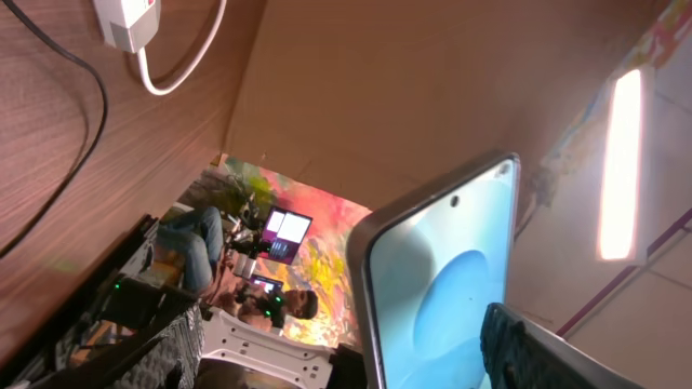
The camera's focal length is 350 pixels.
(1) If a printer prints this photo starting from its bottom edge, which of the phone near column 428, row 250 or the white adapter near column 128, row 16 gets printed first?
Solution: The phone.
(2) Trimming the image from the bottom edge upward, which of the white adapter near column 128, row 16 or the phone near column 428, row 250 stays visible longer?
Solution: The white adapter.
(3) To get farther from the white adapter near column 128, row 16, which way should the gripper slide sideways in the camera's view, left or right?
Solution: Right.
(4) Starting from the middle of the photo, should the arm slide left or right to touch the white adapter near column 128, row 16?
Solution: Left.
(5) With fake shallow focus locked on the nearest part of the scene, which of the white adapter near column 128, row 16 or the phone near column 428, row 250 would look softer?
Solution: The white adapter.
